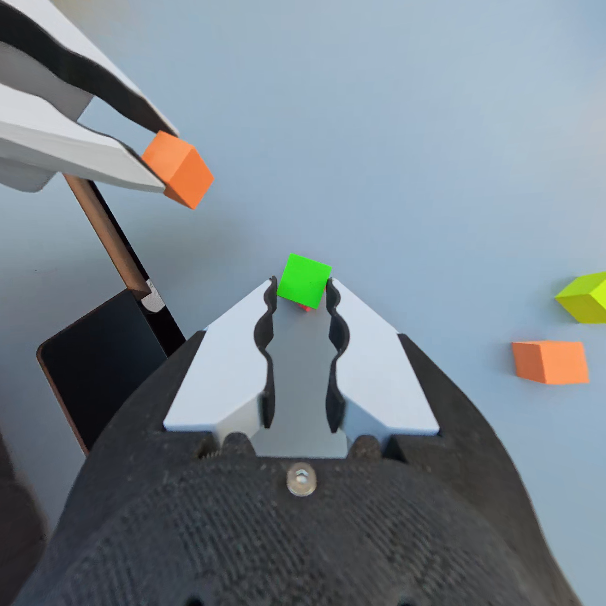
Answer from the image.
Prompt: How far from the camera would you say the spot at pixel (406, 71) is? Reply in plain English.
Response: Estimated at 214 mm.

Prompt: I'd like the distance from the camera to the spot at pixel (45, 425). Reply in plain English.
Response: 208 mm, roughly.

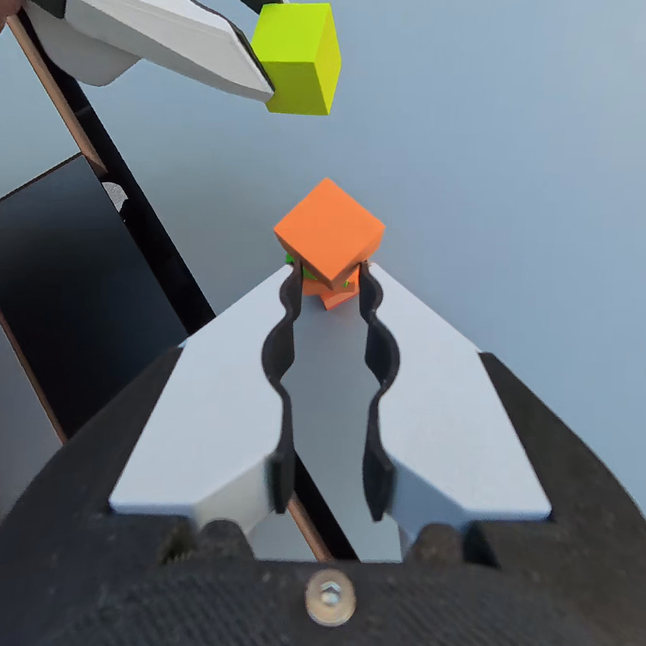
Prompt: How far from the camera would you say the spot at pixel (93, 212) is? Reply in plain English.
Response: Estimated at 273 mm.

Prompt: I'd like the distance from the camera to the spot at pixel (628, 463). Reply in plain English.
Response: 243 mm, roughly.

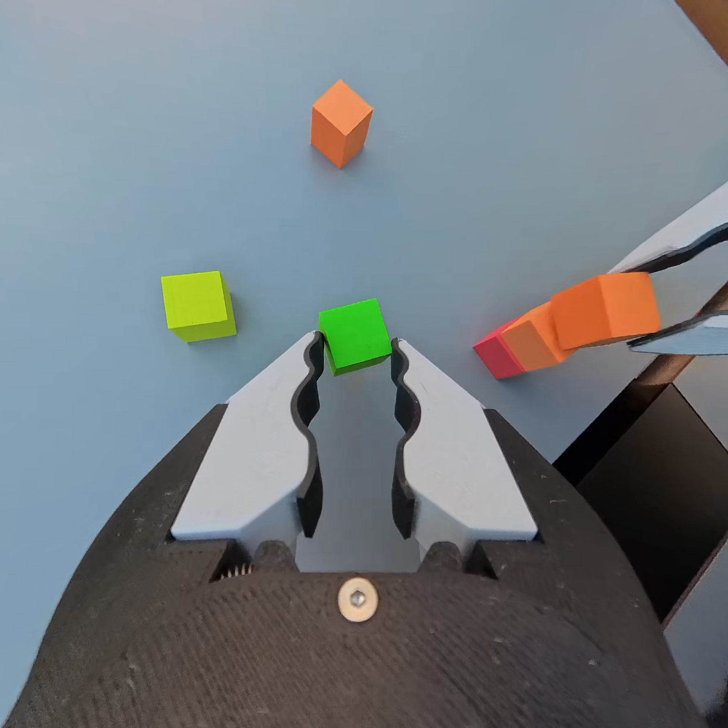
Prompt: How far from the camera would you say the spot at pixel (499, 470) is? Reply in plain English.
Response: Estimated at 75 mm.

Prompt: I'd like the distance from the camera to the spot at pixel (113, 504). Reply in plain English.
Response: 153 mm, roughly.

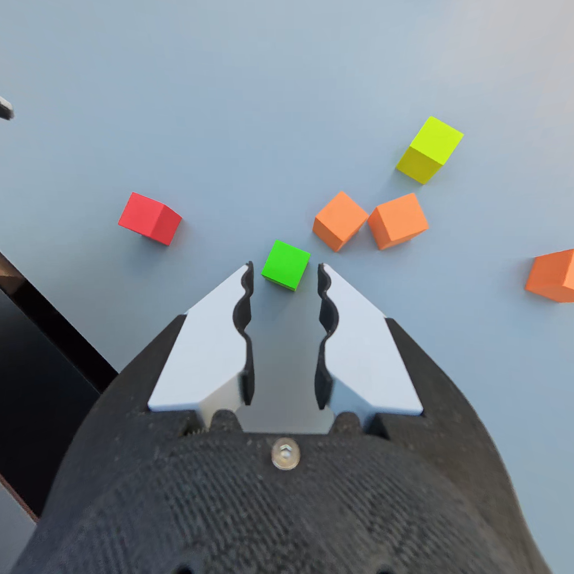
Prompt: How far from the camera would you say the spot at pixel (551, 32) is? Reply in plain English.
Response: Estimated at 187 mm.

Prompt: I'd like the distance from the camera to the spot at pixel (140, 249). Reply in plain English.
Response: 190 mm, roughly.

